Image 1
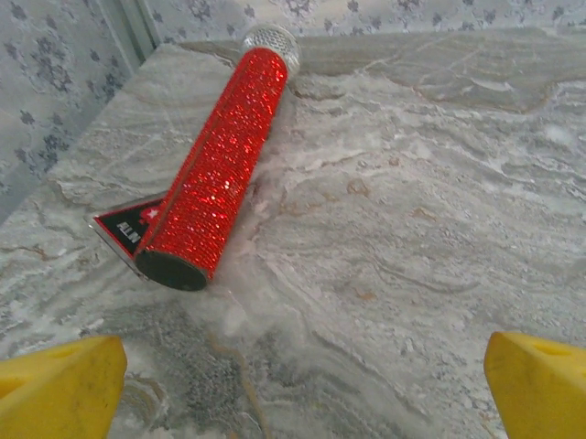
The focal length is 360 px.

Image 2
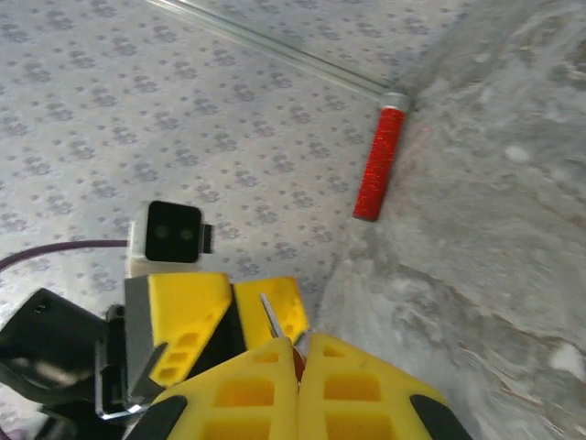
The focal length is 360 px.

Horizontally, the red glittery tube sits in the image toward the right.
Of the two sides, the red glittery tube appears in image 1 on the left.
